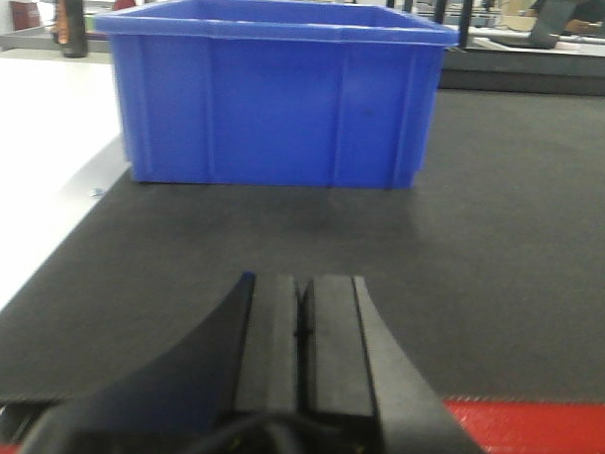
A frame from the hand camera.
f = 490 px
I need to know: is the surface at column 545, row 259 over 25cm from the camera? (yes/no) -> Yes.
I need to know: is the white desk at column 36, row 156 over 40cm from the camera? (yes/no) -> Yes.
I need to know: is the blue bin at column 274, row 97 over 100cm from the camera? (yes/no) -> No.
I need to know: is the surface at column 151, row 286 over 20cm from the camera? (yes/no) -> Yes.
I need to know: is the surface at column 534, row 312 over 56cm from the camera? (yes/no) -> No.
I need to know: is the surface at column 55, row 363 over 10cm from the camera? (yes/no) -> Yes.
